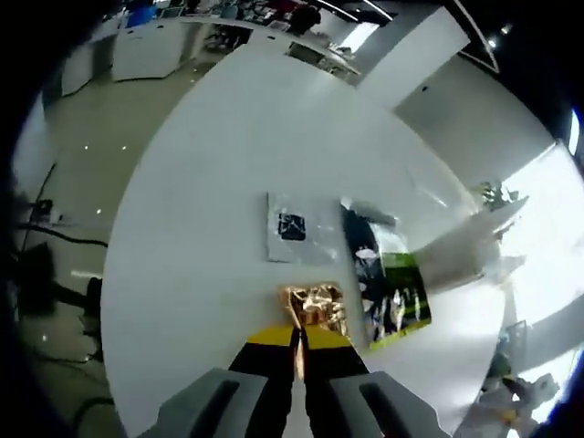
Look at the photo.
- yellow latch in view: NO
- the crinkled gold sachet distance from lens: 13.5cm
- distance camera to the white table located at [210, 182]: 14.3cm
